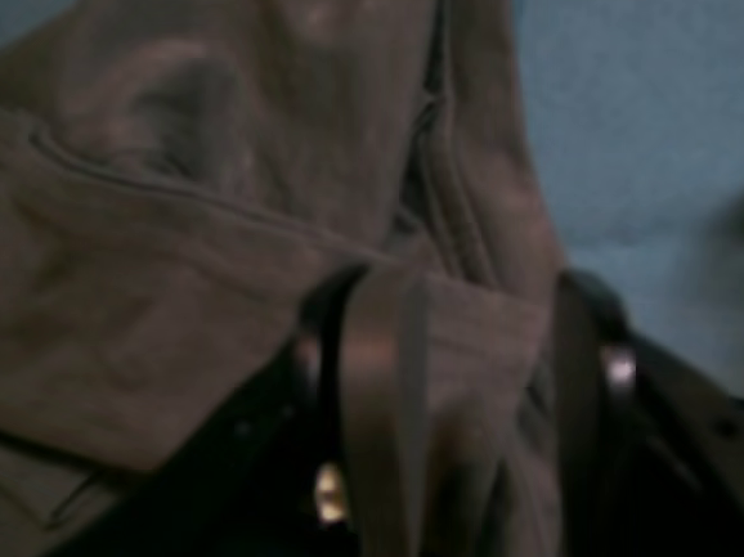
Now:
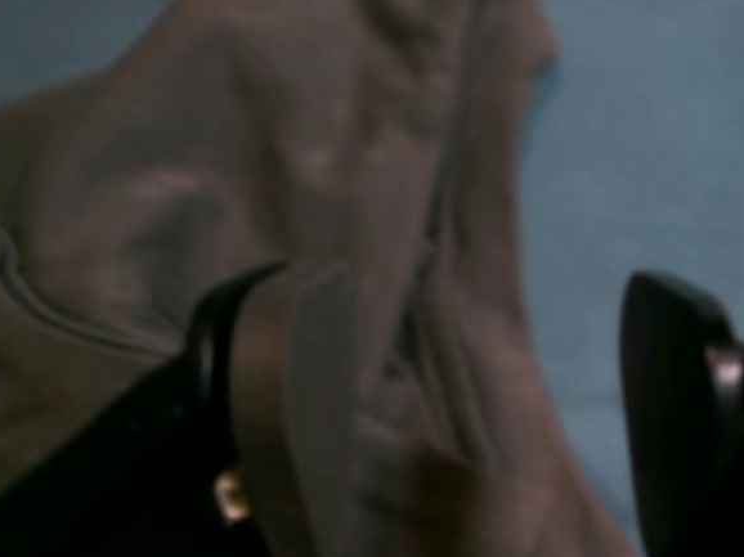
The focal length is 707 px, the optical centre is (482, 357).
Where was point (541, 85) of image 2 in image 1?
out of view
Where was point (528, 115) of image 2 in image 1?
out of view
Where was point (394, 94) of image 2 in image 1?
out of view
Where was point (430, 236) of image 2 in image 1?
[430, 85]
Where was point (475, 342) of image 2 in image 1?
[481, 186]
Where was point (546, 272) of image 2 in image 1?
[548, 111]
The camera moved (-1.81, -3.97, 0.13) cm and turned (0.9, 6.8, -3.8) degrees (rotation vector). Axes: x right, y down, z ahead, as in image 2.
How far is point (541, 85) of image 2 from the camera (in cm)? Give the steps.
In image 1: out of view, so can't triangulate
Depth ≈ 19.3 cm
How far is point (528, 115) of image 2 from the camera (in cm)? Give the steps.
In image 1: out of view, so can't triangulate
Depth ≈ 19.3 cm
